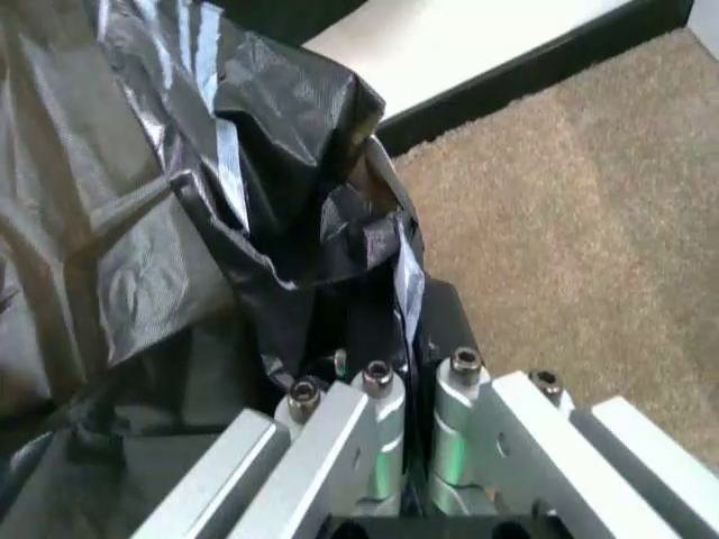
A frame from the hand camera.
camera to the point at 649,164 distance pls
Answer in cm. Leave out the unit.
41.7
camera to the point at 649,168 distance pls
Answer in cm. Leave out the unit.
41.5
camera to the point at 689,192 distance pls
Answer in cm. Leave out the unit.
39.2
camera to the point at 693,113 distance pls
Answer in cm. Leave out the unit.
42.2
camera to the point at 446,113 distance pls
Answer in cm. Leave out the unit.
51.9
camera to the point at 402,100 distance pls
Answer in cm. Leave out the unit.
50.6
